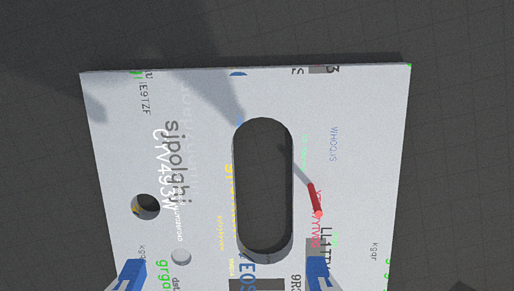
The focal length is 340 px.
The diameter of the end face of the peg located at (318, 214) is 0.4 cm.
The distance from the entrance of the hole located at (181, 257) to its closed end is 0.3 cm.
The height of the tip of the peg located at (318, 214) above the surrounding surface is 3.7 cm.
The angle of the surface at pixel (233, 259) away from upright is 90°.
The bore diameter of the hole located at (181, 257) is 1.5 cm.
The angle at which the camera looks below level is 72°.
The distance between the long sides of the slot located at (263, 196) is 3.9 cm.
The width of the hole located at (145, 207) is 2.0 cm.
